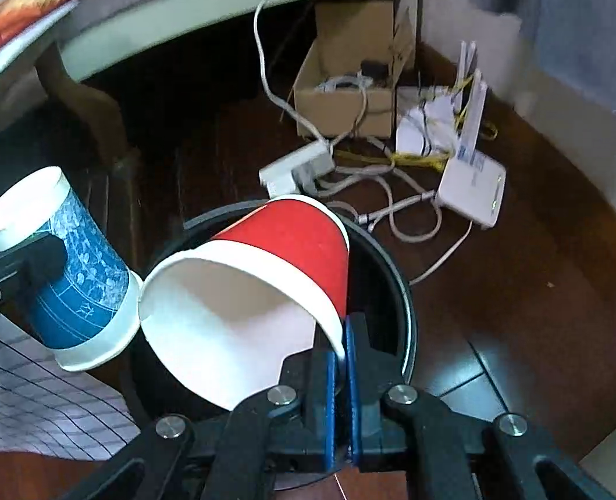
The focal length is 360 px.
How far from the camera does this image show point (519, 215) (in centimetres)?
54.2

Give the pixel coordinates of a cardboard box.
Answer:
(349,87)

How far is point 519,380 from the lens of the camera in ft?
1.341

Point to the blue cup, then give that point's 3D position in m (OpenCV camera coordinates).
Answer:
(82, 279), at (-0.100, 0.014, 0.135)

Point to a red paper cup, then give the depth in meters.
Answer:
[285, 262], 0.112 meters

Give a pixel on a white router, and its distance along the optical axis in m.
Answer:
[474,192], 0.548 m

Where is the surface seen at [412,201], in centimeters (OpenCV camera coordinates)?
(17.9, -8.2, 59.2)

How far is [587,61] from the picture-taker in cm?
23.3

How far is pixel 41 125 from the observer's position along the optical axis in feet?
1.788

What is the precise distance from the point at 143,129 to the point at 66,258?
889mm

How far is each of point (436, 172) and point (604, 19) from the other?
17.11 inches

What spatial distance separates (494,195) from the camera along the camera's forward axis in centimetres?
55.0

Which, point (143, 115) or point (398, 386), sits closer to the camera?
point (398, 386)

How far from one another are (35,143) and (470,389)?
904mm

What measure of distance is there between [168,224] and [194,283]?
0.585 m

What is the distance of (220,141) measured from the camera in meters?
0.773

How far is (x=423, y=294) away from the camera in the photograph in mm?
508

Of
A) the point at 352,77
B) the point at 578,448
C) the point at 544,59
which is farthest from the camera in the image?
the point at 352,77

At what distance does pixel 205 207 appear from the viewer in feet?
2.193

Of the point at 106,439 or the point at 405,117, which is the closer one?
the point at 106,439

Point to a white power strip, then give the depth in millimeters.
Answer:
[297, 169], 611 millimeters

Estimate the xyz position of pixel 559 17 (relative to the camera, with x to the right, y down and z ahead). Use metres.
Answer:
(0.255, -0.239, 0.238)
